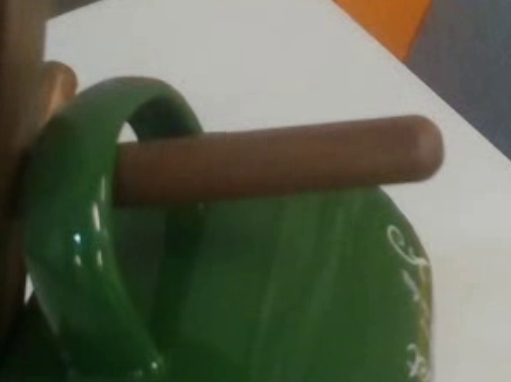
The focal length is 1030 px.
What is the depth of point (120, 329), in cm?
15.0
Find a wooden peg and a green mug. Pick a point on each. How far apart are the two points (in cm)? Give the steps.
Wooden peg: at (381, 151), depth ≈ 13.6 cm
Green mug: at (215, 358), depth ≈ 15.5 cm
Offset in the image plane ≈ 3.8 cm
Depth offset = 15.5 − 13.6 = 1.9 cm
Straight-line distance = √(offset in the image plane² + depth offset²) = √(3.8² + 1.9²) = 4.2 cm
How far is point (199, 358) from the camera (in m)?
0.155
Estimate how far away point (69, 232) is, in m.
0.143
